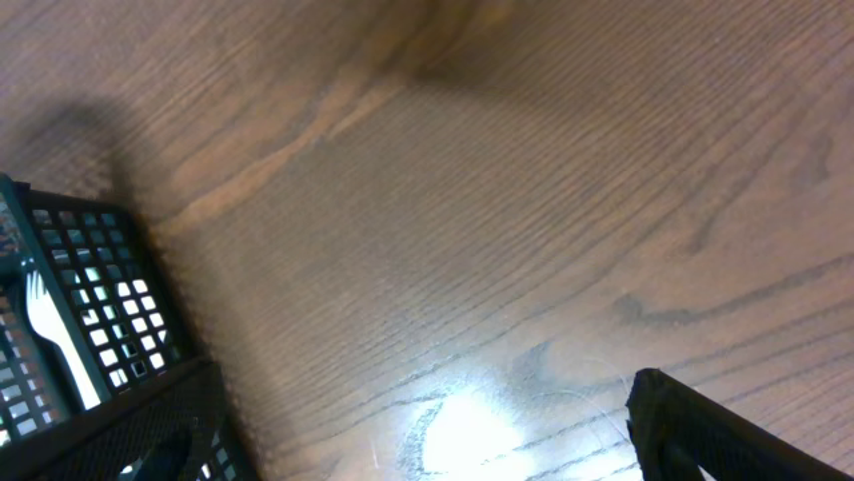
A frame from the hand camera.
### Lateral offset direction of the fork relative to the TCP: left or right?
Left

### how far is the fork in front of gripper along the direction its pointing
181mm

